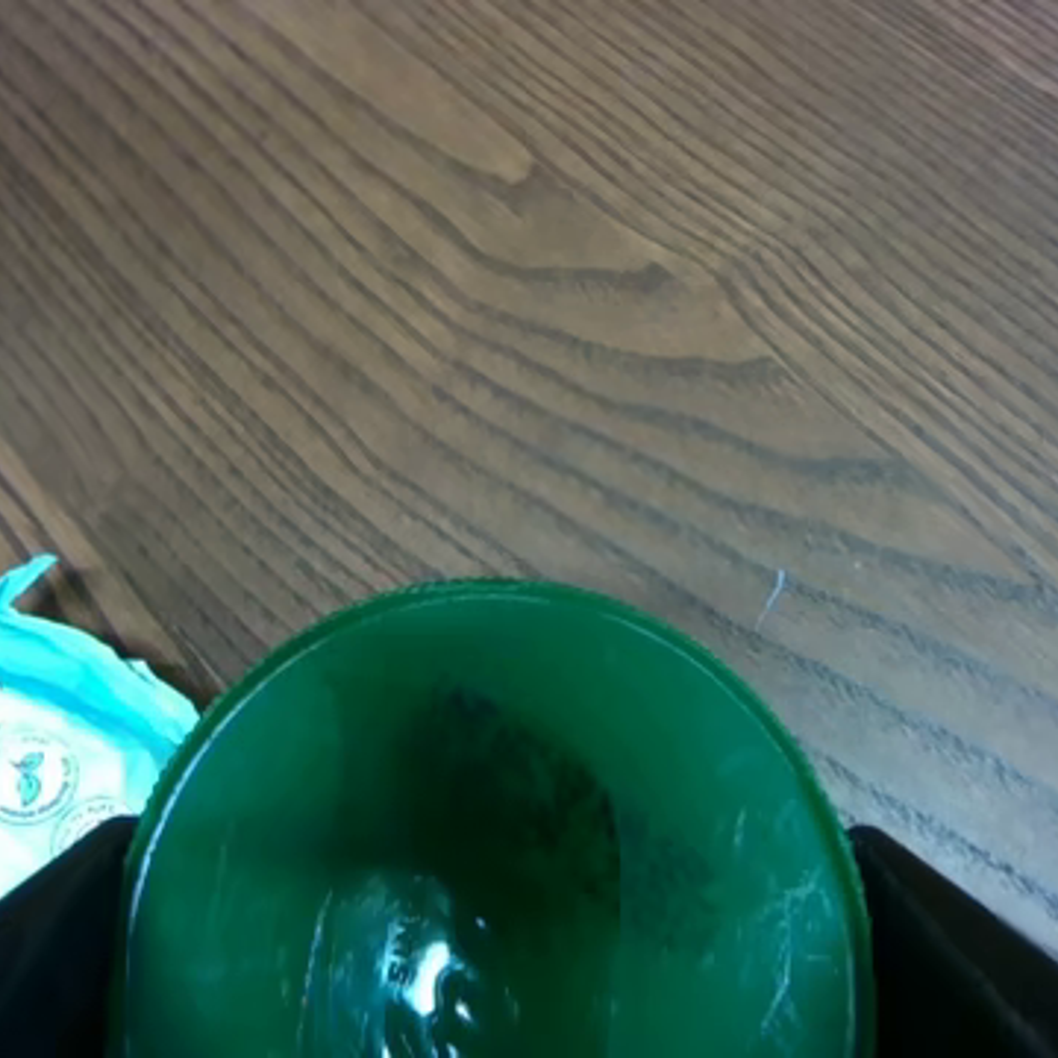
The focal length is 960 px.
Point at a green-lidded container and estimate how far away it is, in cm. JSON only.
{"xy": [489, 853], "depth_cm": 8.4}
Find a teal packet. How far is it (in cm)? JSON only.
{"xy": [13, 745], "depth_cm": 14.6}
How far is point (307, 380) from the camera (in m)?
0.192
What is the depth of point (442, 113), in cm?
21.1
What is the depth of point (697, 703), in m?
0.084
